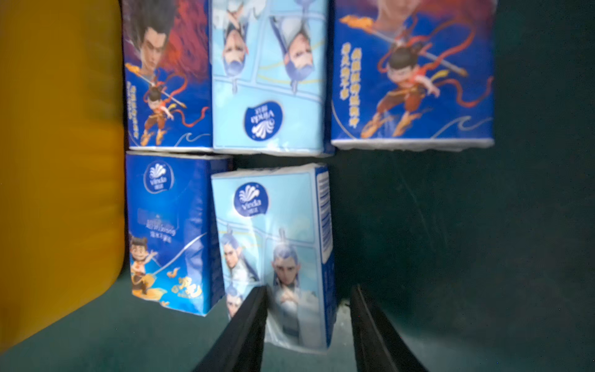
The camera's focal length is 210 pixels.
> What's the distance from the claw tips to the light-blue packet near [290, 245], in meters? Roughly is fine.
0.03 m.
